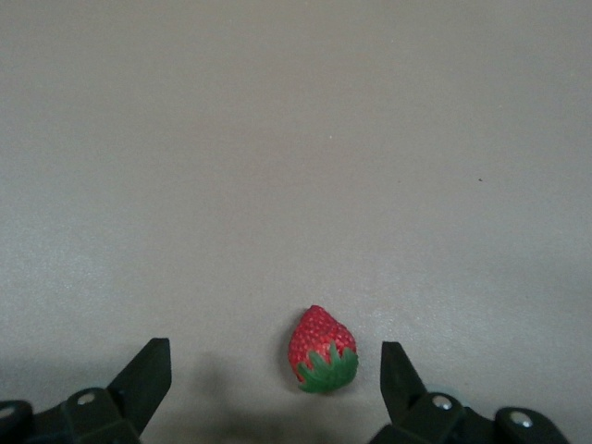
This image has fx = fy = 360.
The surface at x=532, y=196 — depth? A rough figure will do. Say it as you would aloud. Twenty-two centimetres
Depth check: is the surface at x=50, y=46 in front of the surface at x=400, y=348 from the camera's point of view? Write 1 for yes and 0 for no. 0
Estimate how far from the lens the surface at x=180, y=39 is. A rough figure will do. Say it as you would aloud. Twenty-three centimetres
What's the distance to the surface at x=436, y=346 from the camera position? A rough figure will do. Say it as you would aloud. Eighteen centimetres
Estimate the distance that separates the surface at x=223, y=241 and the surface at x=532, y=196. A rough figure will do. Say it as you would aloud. Nineteen centimetres
